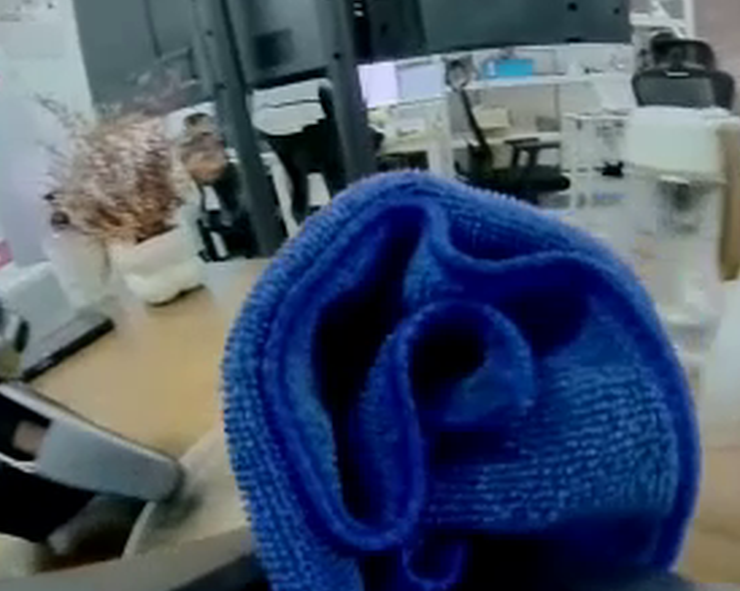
> How far into the scene is the cloth seen at (455,406), counting from the camera?
Options: 32 mm | 344 mm | 157 mm | 71 mm
71 mm
> Please report the distance between the lens and the spot at (401,357).
Options: 181 mm | 112 mm | 69 mm | 294 mm
69 mm
> the depth at the spot at (47,452)?
Options: 279 mm | 151 mm | 81 mm
151 mm
> Nearer to camera: the spot at (652,71), or the spot at (268,222)?
Options: the spot at (268,222) | the spot at (652,71)
the spot at (268,222)
> closest to cam between the spot at (195,389) and the spot at (114,198)?
Options: the spot at (114,198) | the spot at (195,389)
the spot at (195,389)
